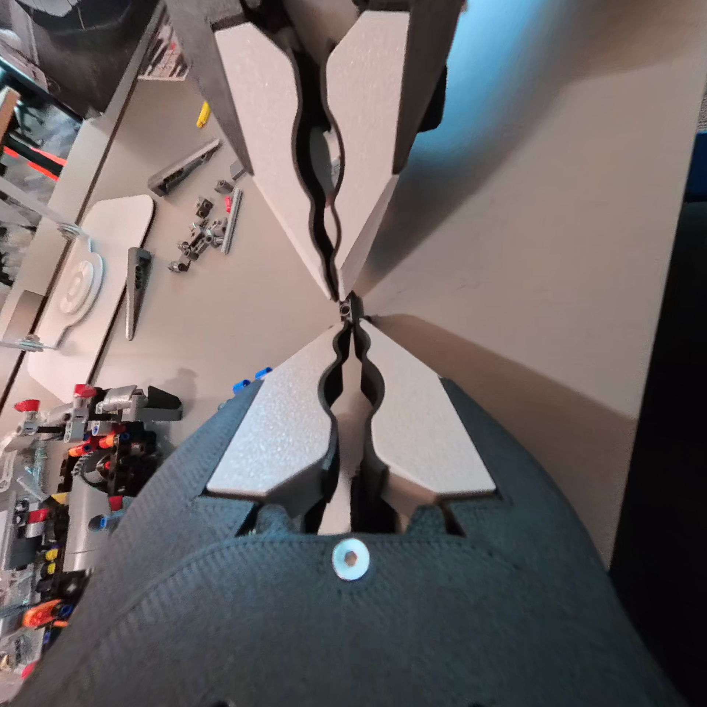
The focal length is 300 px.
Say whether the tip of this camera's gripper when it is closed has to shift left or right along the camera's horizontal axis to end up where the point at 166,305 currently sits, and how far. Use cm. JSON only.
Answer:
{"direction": "left", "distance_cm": 16.1}

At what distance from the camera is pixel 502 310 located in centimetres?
12.8

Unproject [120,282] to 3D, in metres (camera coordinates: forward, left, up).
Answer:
(0.296, 0.232, 0.070)

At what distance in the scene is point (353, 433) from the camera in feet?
0.48

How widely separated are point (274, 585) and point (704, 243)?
0.538 ft

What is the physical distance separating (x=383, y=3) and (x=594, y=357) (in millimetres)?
133

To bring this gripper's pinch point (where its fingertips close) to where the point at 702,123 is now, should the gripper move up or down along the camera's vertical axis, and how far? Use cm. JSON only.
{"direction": "up", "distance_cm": 8.9}

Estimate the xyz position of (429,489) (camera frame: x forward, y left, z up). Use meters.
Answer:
(0.063, -0.016, -0.029)

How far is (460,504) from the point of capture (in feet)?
0.20

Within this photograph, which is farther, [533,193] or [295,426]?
[533,193]

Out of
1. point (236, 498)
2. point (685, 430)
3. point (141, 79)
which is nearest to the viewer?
point (236, 498)

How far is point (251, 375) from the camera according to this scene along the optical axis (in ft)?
0.62

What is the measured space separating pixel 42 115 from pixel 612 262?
22.414 feet

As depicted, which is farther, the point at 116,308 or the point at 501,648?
the point at 116,308

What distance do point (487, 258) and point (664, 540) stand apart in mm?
116

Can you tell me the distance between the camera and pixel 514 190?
5.42 inches

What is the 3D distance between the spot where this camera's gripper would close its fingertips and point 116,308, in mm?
278

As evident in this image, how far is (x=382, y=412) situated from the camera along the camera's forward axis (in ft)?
0.27

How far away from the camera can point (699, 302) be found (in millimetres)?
100

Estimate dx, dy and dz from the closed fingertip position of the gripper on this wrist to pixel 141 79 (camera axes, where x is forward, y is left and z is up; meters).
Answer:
(0.262, 0.296, 0.367)

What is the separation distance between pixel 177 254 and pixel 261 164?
19.2 cm

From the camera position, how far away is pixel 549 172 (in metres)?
0.13

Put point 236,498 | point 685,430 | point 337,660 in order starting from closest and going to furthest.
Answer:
point 337,660 → point 236,498 → point 685,430

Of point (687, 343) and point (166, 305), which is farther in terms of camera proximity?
point (166, 305)

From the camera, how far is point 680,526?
0.298 ft

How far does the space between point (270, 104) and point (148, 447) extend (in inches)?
8.61

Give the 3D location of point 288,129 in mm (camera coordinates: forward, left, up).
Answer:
(108, 24, 81)
